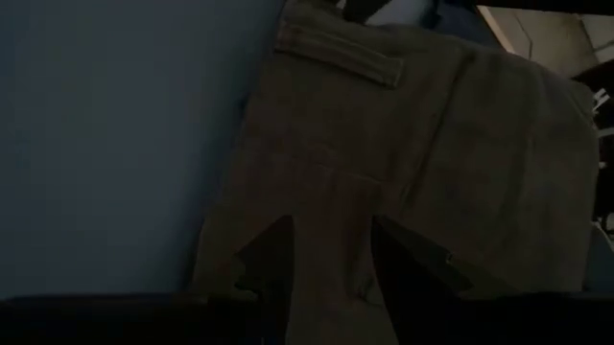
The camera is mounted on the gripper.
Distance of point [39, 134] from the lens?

132 millimeters

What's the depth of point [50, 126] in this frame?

135 millimeters

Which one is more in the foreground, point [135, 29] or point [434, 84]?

point [135, 29]

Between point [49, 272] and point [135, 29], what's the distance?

127 millimeters

